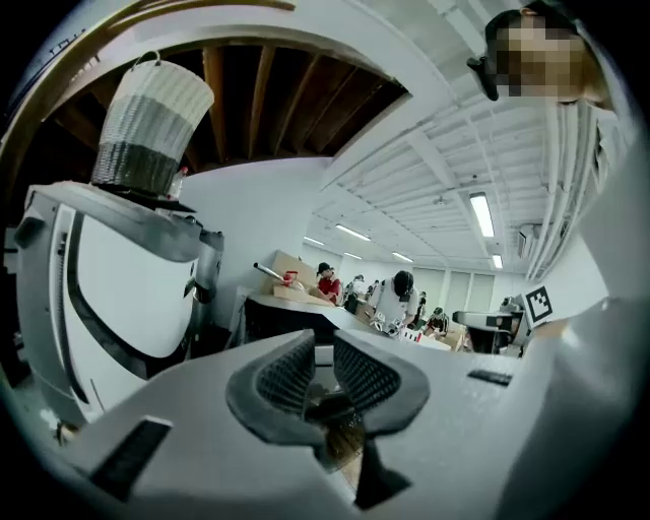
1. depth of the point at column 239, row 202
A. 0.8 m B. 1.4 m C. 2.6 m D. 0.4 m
B. 1.4 m
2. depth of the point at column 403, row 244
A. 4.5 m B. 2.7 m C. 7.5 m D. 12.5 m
A. 4.5 m
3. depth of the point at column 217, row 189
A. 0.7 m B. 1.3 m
B. 1.3 m
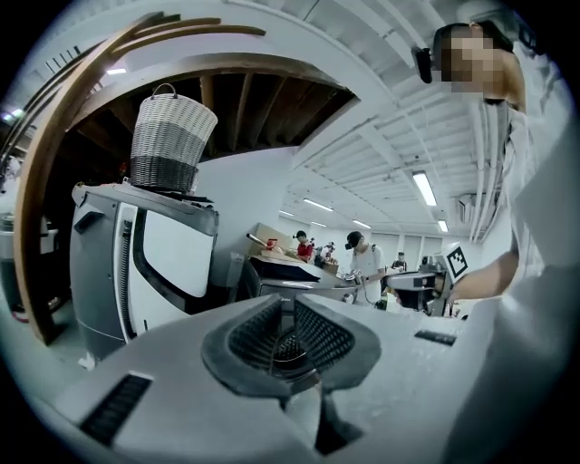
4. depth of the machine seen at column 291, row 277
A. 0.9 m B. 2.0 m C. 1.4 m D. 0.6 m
D. 0.6 m
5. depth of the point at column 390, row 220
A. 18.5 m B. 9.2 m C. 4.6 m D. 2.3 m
C. 4.6 m
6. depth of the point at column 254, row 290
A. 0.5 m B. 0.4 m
A. 0.5 m
